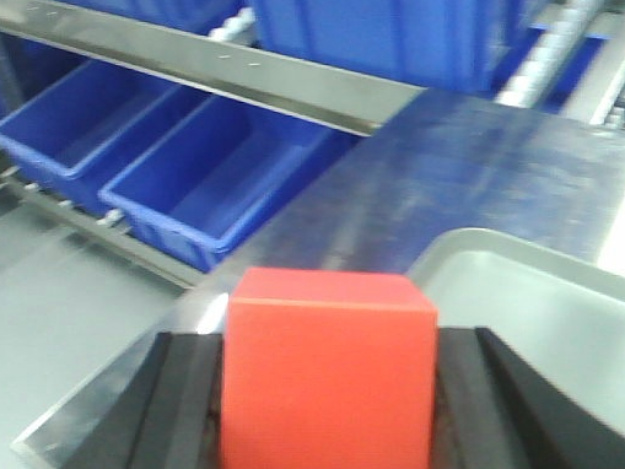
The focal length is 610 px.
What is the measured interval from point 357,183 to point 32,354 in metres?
1.153

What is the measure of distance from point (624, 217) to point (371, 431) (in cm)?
43.0

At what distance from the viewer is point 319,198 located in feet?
1.698

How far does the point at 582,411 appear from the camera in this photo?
95mm

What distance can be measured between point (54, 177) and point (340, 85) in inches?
35.63

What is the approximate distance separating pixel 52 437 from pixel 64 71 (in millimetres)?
1580

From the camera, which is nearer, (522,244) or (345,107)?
(522,244)

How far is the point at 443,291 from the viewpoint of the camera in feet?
1.370

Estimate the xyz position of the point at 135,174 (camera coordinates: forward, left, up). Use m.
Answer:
(1.275, 0.370, 0.125)

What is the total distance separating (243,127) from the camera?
148.6cm

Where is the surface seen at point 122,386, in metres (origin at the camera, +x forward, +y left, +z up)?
(0.386, 0.118, -0.094)

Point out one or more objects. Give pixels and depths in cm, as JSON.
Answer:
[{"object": "tabletop", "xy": [457, 167], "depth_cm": 53.7}, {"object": "red block", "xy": [328, 388], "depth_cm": 10.3}, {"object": "tray", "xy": [592, 339], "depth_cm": 37.6}]

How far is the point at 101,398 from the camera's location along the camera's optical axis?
1.230ft

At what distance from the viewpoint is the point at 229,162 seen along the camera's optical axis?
1.458 m

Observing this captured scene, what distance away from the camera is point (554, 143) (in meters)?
0.555

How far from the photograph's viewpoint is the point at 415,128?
23.48 inches

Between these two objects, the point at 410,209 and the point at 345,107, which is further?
the point at 345,107

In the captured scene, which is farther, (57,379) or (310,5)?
(57,379)
